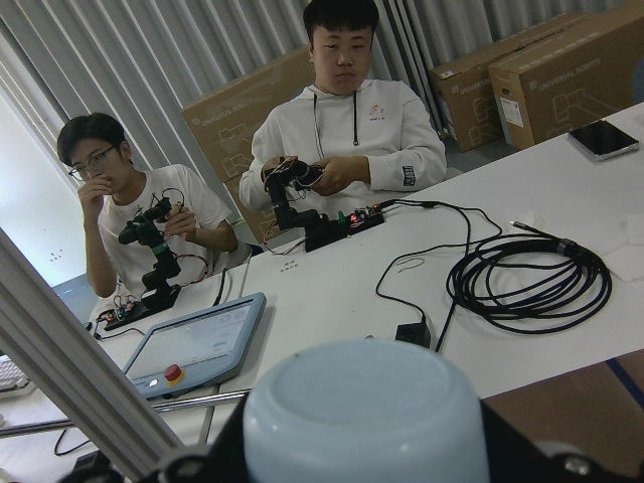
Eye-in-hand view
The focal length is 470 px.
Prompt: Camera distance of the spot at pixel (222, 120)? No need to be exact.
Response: 275 cm

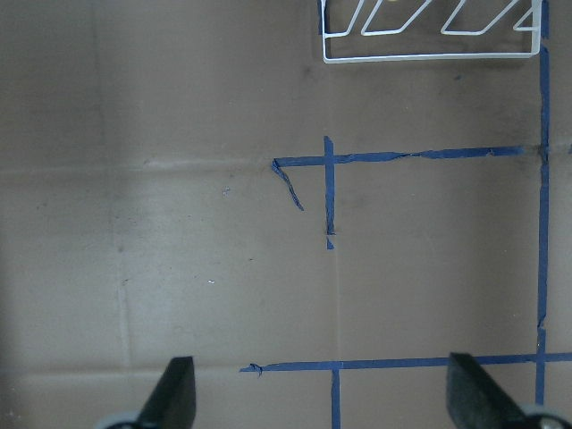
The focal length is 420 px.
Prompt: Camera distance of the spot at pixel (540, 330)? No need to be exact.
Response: 48 cm

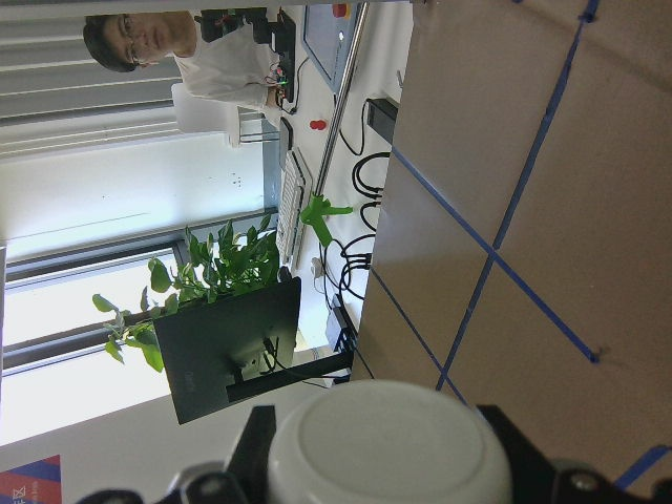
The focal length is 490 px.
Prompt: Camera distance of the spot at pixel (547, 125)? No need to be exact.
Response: 45 cm

